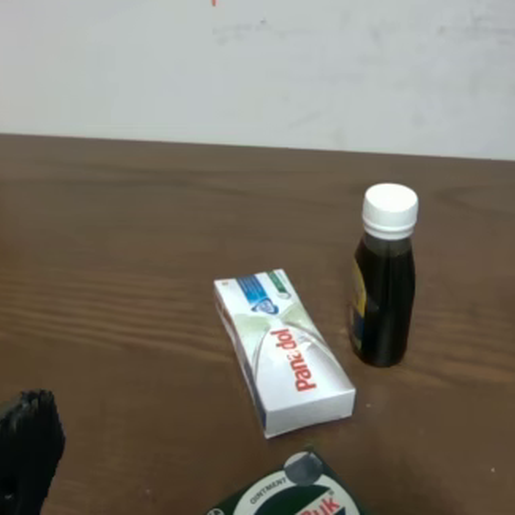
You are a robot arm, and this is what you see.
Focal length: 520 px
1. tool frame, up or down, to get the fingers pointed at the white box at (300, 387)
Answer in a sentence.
It's down in the gripper's frame.
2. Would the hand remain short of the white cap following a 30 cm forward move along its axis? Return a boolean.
False
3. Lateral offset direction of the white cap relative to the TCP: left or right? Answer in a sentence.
Pretty sure it's right.
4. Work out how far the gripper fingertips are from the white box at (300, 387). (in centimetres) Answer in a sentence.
The gap is 18.5 cm.
